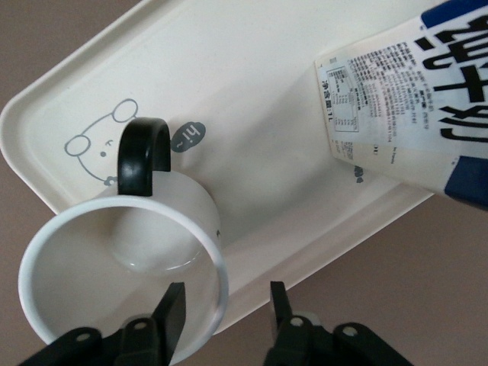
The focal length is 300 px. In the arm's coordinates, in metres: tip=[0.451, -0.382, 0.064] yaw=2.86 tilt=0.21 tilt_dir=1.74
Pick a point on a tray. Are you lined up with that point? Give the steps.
Tray: at (252, 61)
Spot straight below the gripper: (227, 298)
Offset right in the picture ≈ 0.023 m
Offset up in the picture ≈ 0.132 m
Picture right, in the arm's axes = (cos(yaw), sin(yaw)) = (cos(2.86), sin(2.86)) = (-0.961, 0.278)
Picture up, in the arm's axes = (-sin(yaw), cos(yaw)) = (-0.278, -0.961)
Move = offset right × picture right + offset up × picture up = 0.023 × (-0.961, 0.278) + 0.132 × (-0.278, -0.961) = (-0.059, -0.120) m
New position = tip + move = (0.451, -0.382) + (-0.059, -0.120) = (0.392, -0.502) m
Distance to move = √((-0.059)² + (-0.120)²) = 0.134 m
Lined up (within 0.02 m)? 0.134 ≥ 0.02, so no
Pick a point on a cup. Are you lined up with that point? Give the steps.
Cup: at (122, 282)
Spot straight below the gripper: (227, 298)
Offset right in the picture ≈ -0.068 m
Offset up in the picture ≈ -0.008 m (measured in the arm's xy plane; from this camera angle, the point appears above the landing spot)
Picture right, in the arm's axes = (cos(yaw), sin(yaw)) = (cos(2.86), sin(2.86)) = (-0.961, 0.278)
Picture up, in the arm's axes = (-sin(yaw), cos(yaw)) = (-0.278, -0.961)
Move = offset right × picture right + offset up × picture up = -0.068 × (-0.961, 0.278) + (-0.008) × (-0.278, -0.961) = (0.068, -0.011) m
New position = tip + move = (0.451, -0.382) + (0.068, -0.011) = (0.519, -0.393) m
Distance to move = √(0.068² + (-0.011)²) = 0.069 m
Lined up (within 0.02 m)? 0.069 ≥ 0.02, so no
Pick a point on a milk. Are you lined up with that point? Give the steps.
Milk: at (412, 115)
Spot straight below the gripper: (227, 298)
Offset right in the picture ≈ 0.084 m
Offset up in the picture ≈ 0.098 m
Picture right, in the arm's axes = (cos(yaw), sin(yaw)) = (cos(2.86), sin(2.86)) = (-0.961, 0.278)
Picture up, in the arm's axes = (-sin(yaw), cos(yaw)) = (-0.278, -0.961)
Move = offset right × picture right + offset up × picture up = 0.084 × (-0.961, 0.278) + 0.098 × (-0.278, -0.961) = (-0.108, -0.071) m
New position = tip + move = (0.451, -0.382) + (-0.108, -0.071) = (0.343, -0.453) m
Distance to move = √((-0.108)² + (-0.071)²) = 0.129 m
Lined up (within 0.02 m)? 0.129 ≥ 0.02, so no
